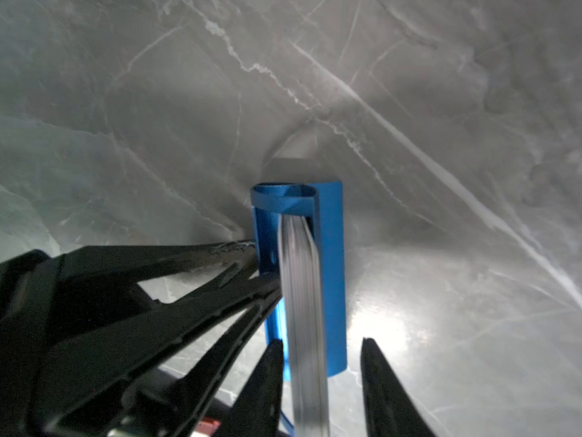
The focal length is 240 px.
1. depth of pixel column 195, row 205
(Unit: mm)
155 mm
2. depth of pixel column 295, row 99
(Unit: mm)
121 mm
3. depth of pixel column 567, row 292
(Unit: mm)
101 mm
